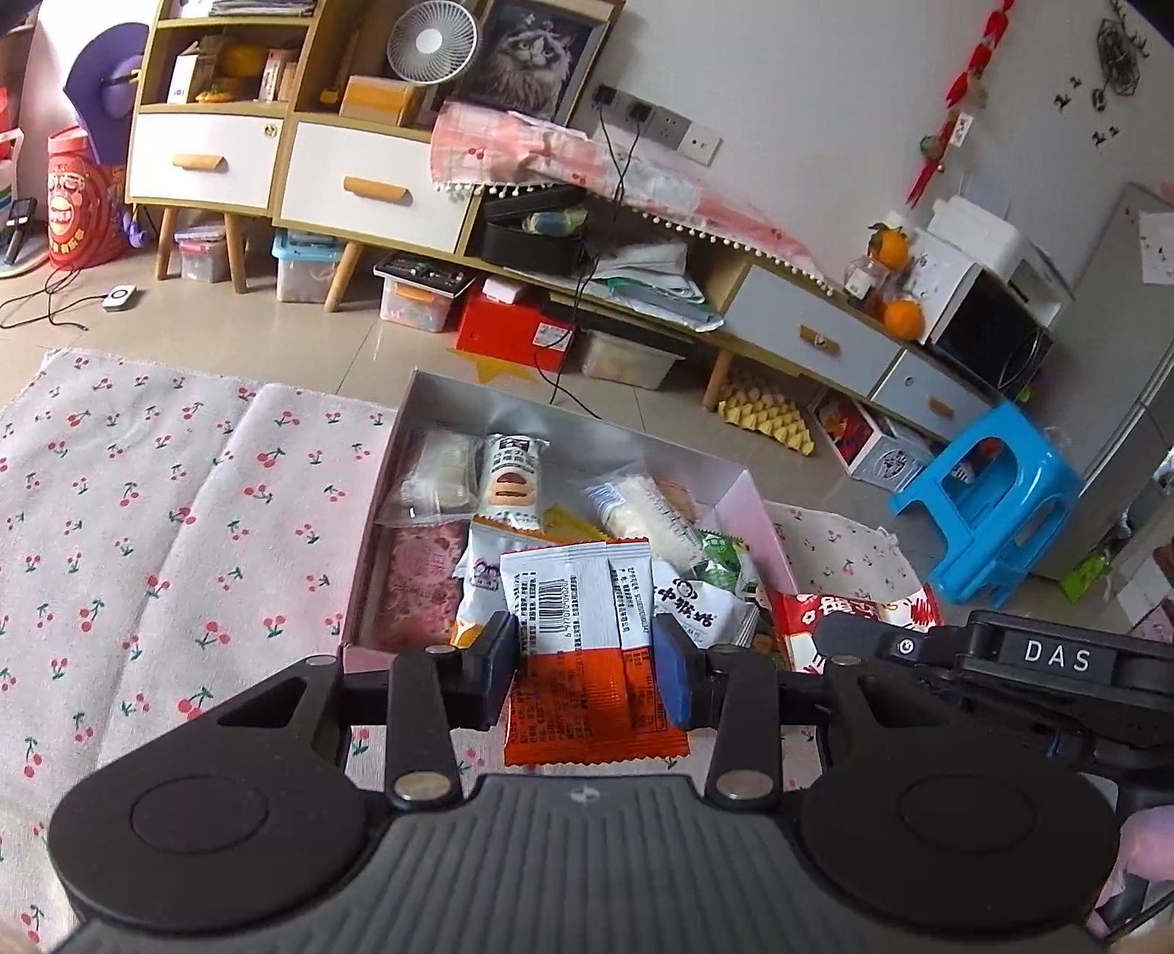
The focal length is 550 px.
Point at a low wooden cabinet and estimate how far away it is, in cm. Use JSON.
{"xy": [309, 169], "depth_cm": 76.4}
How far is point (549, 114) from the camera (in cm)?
95.8
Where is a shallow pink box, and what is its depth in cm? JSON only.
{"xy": [756, 507], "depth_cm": 37.4}
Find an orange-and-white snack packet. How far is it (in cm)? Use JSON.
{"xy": [580, 588], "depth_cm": 15.2}
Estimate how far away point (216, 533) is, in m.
0.24
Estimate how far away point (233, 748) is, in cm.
5.8
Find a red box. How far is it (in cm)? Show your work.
Pixel: (514, 323)
Endpoints: (460, 319), (569, 347)
Size in pixels = √((569 - 460)² + (347 - 319)²) = 113 px
True size ≈ 22.9 cm
Depth = focal length · true size / size in pixels = 550 · 22.9 / 113 = 111.5 cm
